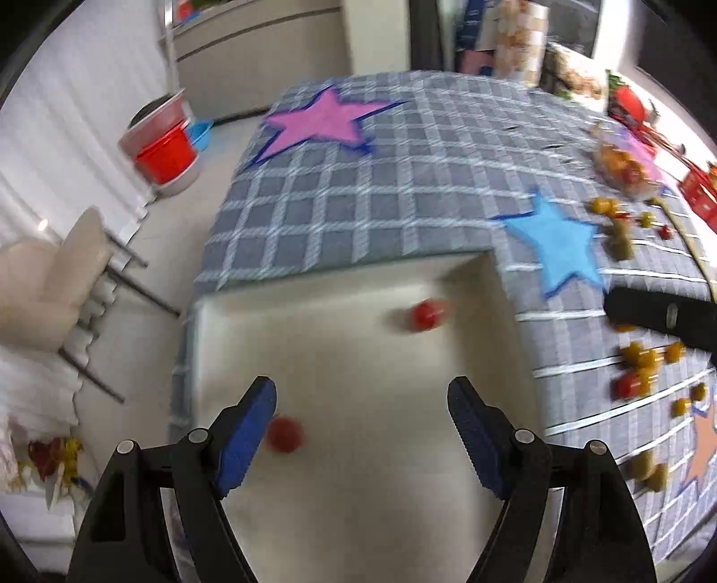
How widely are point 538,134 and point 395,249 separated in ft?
1.001

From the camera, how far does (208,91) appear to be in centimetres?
113.6

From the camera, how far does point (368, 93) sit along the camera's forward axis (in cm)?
33.9

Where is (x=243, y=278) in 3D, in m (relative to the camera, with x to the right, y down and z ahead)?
(-0.098, -0.023, 0.215)

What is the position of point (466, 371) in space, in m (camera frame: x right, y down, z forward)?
(0.068, 0.042, 0.166)

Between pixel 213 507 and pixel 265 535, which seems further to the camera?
pixel 265 535

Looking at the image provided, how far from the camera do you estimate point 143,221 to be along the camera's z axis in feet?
3.692

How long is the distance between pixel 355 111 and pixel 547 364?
37.4 cm

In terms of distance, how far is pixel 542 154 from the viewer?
25.2cm

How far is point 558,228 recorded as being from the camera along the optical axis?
0.682ft

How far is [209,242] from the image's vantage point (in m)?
0.237

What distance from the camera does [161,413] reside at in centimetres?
70.7

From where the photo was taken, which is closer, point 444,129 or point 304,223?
point 304,223

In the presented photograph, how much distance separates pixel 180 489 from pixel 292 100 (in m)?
0.500

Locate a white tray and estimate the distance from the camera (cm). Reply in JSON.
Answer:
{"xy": [341, 516], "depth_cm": 13.4}

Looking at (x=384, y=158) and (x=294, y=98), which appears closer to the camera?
(x=384, y=158)

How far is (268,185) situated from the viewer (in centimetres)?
26.1

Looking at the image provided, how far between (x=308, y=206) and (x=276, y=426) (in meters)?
0.188
